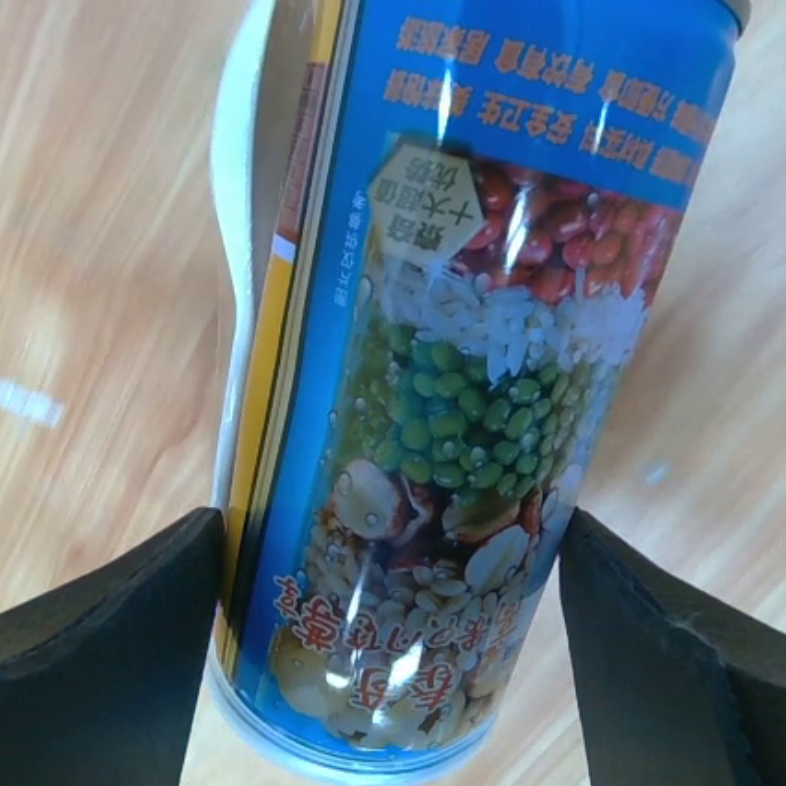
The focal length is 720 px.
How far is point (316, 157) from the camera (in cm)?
10.1
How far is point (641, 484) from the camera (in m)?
0.17
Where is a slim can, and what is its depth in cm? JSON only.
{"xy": [499, 152], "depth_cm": 9.3}
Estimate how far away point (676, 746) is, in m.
0.08
